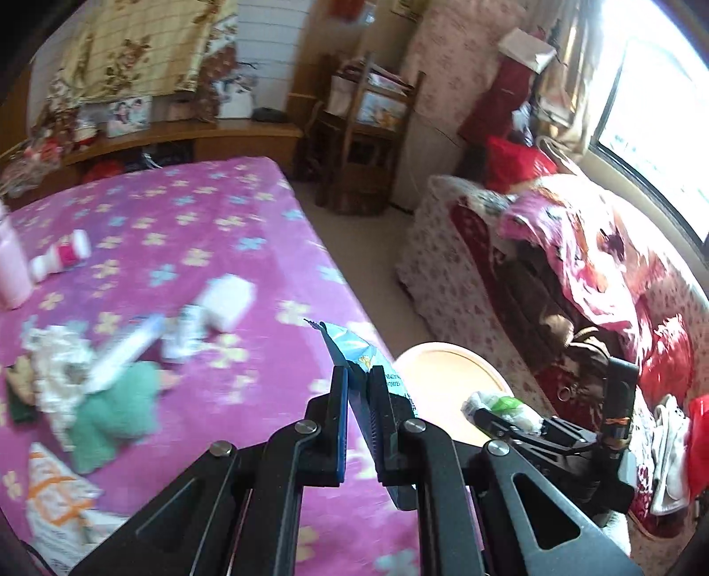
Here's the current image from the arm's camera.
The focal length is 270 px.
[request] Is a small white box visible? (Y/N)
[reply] Y
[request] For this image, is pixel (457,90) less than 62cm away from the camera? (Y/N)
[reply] N
